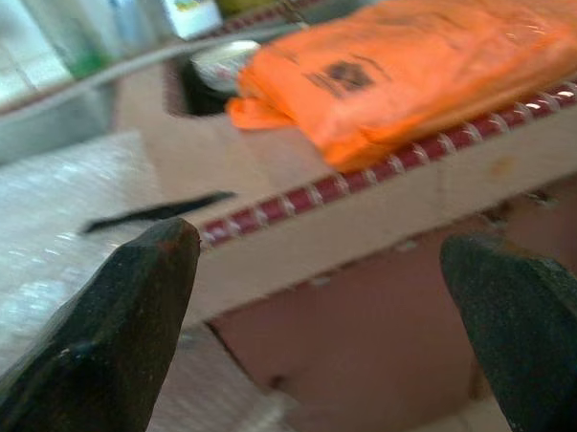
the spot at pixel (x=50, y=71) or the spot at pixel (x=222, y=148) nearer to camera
spot at pixel (x=222, y=148)
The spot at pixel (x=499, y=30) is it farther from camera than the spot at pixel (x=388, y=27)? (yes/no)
No
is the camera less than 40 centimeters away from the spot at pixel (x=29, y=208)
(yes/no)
Yes
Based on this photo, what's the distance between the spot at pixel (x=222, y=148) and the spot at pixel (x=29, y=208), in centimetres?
15.6
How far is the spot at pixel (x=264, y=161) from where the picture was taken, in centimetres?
29.8
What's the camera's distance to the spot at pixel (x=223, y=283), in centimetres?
27.8
